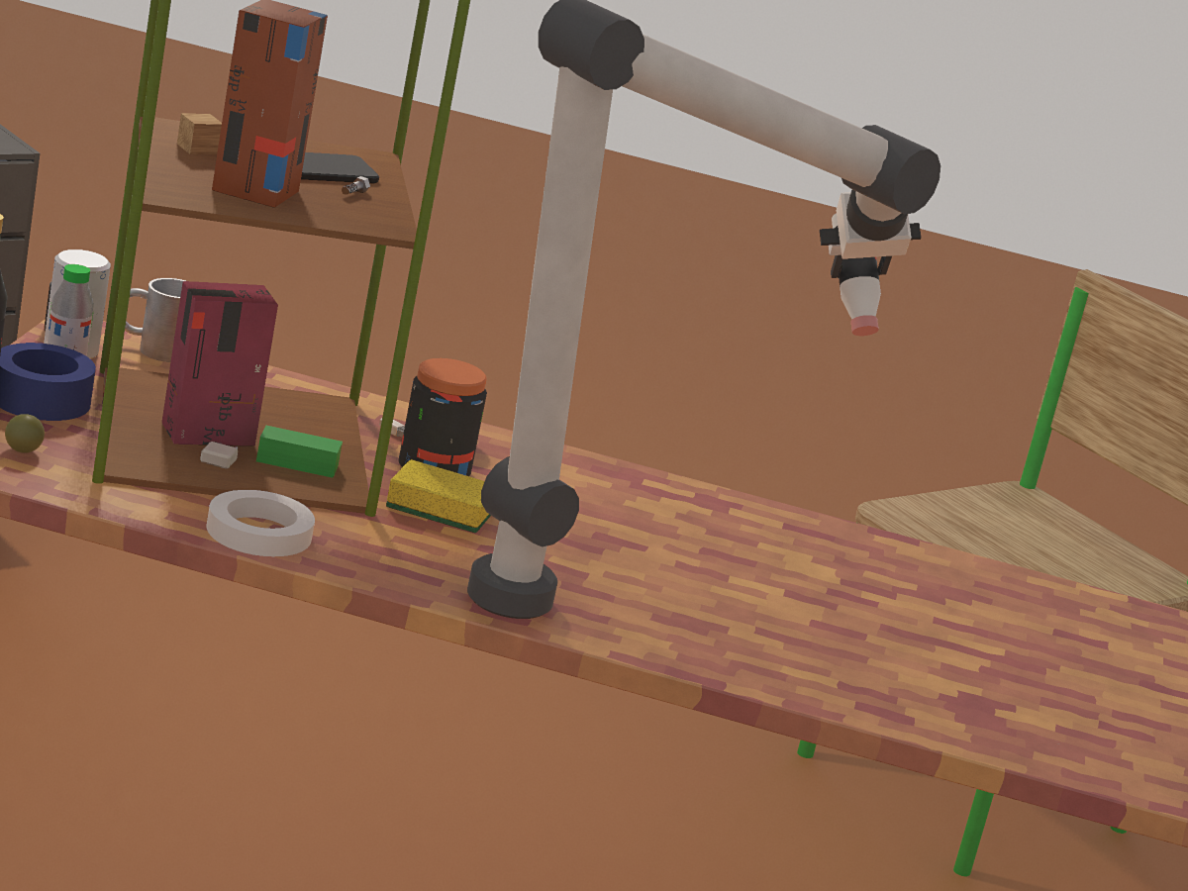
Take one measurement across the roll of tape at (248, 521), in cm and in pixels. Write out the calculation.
Real span: about 11.2 cm
Edges: (208, 514), (312, 532)
Apparent span = sqrt((312 - 208)^2 + (532 - 514)^2) = 106 px
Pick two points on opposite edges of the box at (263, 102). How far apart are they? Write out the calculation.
Real span: about 9.3 cm
Edges: (225, 96), (310, 110)
Apparent span = sqrt((310 - 225)^2 + (110 - 96)^2) = 86 px
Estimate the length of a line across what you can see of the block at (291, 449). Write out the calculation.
Real span: about 9.2 cm
Edges: (260, 443), (339, 460)
Apparent span = sqrt((339 - 260)^2 + (460 - 443)^2) = 81 px
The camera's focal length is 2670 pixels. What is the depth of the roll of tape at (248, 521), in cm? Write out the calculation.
Depth = focal length * real span / apparent span = 2670 * 11.2 / 106 = 282.1 cm
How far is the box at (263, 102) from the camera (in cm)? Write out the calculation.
Depth = focal length * real span / apparent span = 2670 * 9.3 / 86 = 288.7 cm
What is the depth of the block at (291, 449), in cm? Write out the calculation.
Depth = focal length * real span / apparent span = 2670 * 9.2 / 81 = 303.3 cm
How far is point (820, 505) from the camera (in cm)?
551.8
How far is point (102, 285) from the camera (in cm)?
318.8
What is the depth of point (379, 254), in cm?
318.5
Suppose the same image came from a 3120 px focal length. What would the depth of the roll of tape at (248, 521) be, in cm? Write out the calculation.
Depth = focal length * real span / apparent span = 3120 * 11.2 / 106 = 329.7 cm
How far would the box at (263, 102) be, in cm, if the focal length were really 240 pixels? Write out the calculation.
Depth = focal length * real span / apparent span = 240 * 9.3 / 86 = 26.0 cm
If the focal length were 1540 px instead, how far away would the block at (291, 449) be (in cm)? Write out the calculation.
Depth = focal length * real span / apparent span = 1540 * 9.2 / 81 = 174.9 cm
